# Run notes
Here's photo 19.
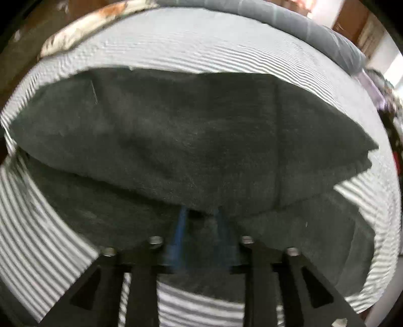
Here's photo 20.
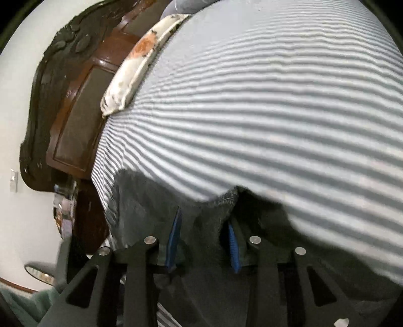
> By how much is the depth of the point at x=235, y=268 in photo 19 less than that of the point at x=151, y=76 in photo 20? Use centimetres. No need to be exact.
39
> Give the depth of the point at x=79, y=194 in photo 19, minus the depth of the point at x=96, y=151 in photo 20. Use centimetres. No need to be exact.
-66
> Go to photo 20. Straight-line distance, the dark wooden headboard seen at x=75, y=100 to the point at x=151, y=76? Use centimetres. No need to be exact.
66
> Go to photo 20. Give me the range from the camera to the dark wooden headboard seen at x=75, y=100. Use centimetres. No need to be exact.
66
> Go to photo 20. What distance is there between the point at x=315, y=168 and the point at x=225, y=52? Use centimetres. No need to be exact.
24
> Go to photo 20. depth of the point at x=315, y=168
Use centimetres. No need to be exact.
10
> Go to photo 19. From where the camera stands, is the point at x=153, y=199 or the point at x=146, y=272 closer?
point at x=146, y=272
